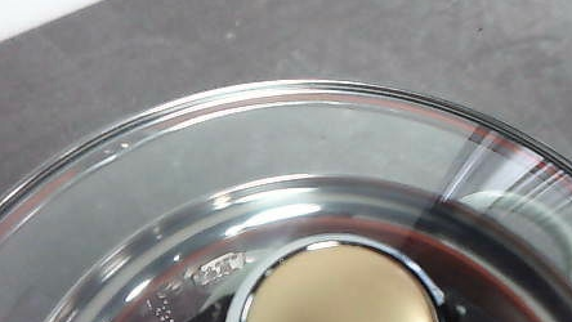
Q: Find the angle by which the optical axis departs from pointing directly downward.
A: 43°
